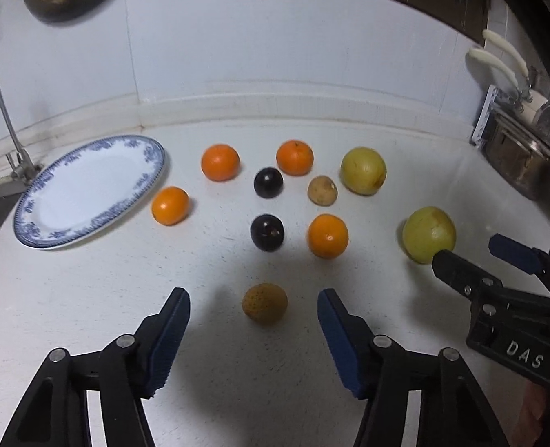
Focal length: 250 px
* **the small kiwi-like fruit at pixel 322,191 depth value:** 22.8 centimeters
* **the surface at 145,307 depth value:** 15.3 centimeters
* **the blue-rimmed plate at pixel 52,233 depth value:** 17.8 centimeters
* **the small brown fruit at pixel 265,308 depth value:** 14.4 centimeters
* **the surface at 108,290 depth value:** 15.7 centimeters
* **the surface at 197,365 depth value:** 13.0 centimeters
